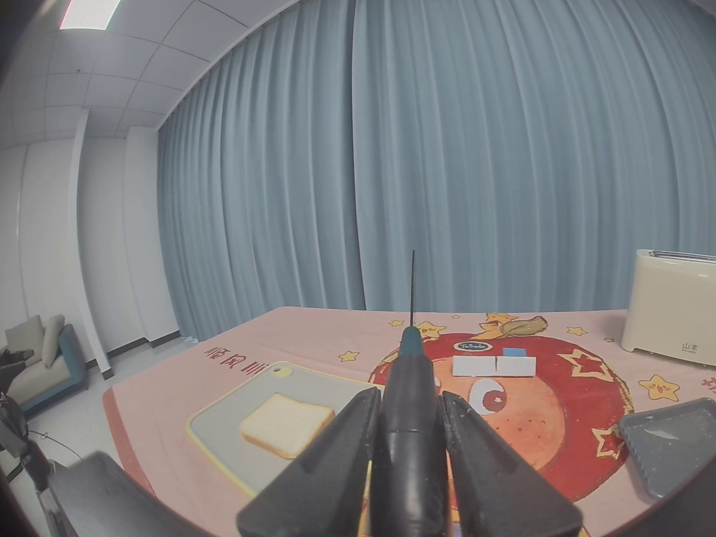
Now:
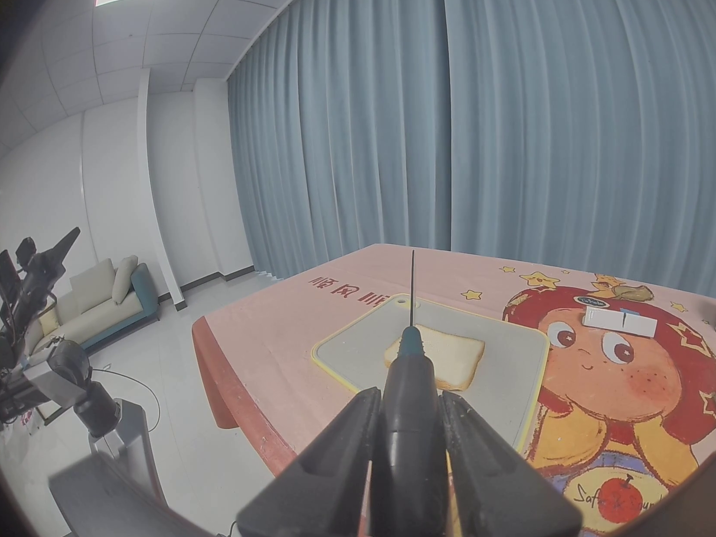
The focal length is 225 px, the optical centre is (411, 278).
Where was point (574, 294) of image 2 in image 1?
[455, 341]
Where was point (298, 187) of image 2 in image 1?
[218, 246]
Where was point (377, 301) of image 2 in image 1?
[256, 371]
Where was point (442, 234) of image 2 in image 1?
[355, 286]
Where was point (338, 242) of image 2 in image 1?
[259, 303]
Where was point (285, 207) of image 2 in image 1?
[206, 268]
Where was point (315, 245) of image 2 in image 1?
[237, 307]
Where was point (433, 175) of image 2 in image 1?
[341, 232]
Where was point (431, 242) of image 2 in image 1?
[347, 295]
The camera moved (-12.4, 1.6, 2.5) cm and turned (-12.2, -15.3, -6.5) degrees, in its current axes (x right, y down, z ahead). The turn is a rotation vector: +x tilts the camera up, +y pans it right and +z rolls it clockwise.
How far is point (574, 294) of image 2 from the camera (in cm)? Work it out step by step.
Match in image 1: (455, 341)
Lens distortion: too large to triangulate
Estimated depth: about 36.3 cm
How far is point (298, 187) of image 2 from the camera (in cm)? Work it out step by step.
Match in image 1: (218, 246)
Lens distortion: too large to triangulate
Estimated depth: about 164.2 cm
